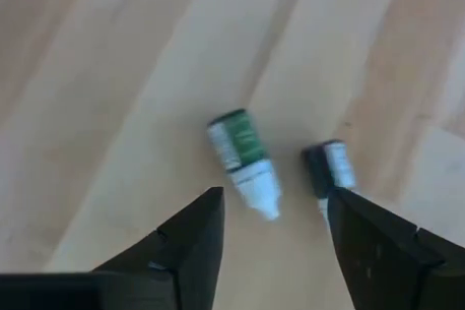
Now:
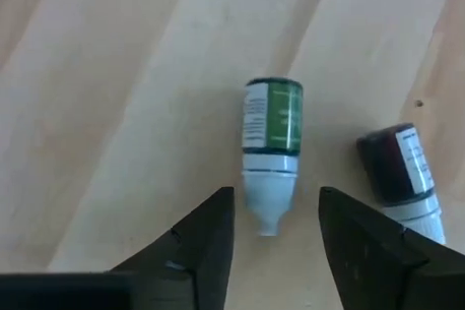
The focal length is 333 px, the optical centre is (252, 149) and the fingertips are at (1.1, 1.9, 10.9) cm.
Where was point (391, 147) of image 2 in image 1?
[324, 156]
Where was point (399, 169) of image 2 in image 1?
[330, 171]
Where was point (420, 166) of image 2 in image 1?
[345, 169]
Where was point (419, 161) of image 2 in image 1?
[344, 166]
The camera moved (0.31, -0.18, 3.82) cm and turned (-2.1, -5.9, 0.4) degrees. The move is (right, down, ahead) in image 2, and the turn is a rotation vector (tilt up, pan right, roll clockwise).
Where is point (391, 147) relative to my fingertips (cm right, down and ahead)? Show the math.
Match in image 1: (324, 156)
Lens distortion: small
Corrected for the turn = (324, 156) rotated by (2.1, 5.9, -0.4) degrees = (361, 143)
Disparity in x = 361 - 391 = -30 px
Pixels from centre = 361 - 252 = 109 px
Depth = (focal length · move right - pixels from centre · move ahead) / disparity = (333 · 0.31 - 109 · 3.82) / (-30) = (103.23 - 416.38) / (-30) = -313.15 / (-30) = 10.4 cm
Right of the camera = (x - centre x) · depth / focal length = (391 - 252) · 10.4 / 333 = 4.3 cm
Down from the camera = (y - centre y) · depth / focal length = (147 - 149) · 10.4 / 333 = -0.1 cm
Offset = (right, down, depth) - fingertips = (4.3, -0.1, 10.4) - (1.1, 1.9, 10.9) = (3.2, -2.0, -0.5) cm
Between the fingers? no
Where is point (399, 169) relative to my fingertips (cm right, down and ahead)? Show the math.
Match in image 1: (330, 171)
Lens distortion: small
Corrected for the turn = (330, 171) rotated by (2.1, 5.9, -0.4) degrees = (367, 159)
Disparity in x = 367 - 399 = -32 px
Pixels from centre = 367 - 252 = 115 px
Depth = (focal length · move right - pixels from centre · move ahead) / disparity = (333 · 0.31 - 115 · 3.82) / (-32) = (103.23 - 439.3) / (-32) = -336.07 / (-32) = 10.5 cm
Right of the camera = (x - centre x) · depth / focal length = (399 - 252) · 10.5 / 333 = 4.6 cm
Down from the camera = (y - centre y) · depth / focal length = (169 - 149) · 10.5 / 333 = 0.6 cm
Offset = (right, down, depth) - fingertips = (4.6, 0.6, 10.5) - (1.1, 1.9, 10.9) = (3.5, -1.3, -0.4) cm
Between the fingers? maybe
